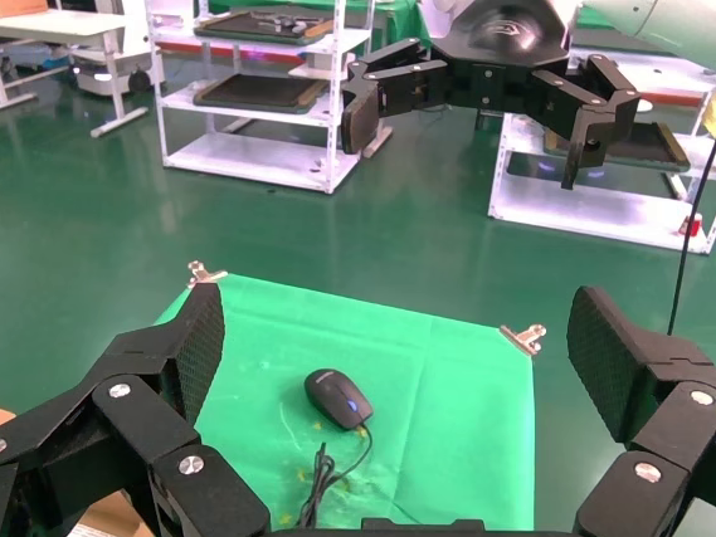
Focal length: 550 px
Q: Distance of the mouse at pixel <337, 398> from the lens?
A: It's about 86.0 cm away.
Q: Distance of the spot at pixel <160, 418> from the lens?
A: It's about 9.8 cm away.
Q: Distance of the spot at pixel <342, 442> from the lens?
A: It's about 82.5 cm away.
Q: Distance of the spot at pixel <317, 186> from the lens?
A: It's about 317.4 cm away.
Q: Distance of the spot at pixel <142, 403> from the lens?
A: It's about 10.2 cm away.
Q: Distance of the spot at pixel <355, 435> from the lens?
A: It's about 83.5 cm away.
